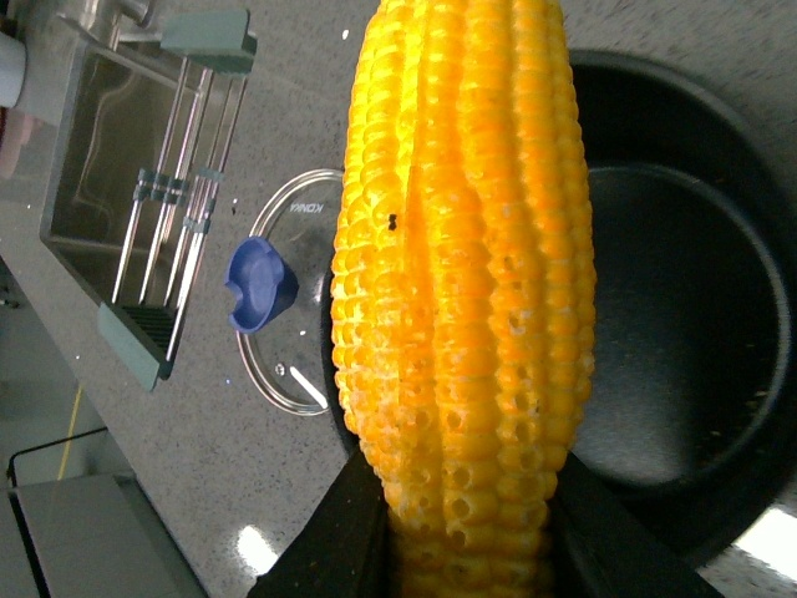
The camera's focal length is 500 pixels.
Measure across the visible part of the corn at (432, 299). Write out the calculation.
Physical span: about 4.2 cm
Endpoints: (331, 299), (594, 299)
Span in the image = 594 - 331 = 263 px
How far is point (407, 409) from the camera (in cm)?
7.0
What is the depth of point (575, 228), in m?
0.077
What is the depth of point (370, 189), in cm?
7.9
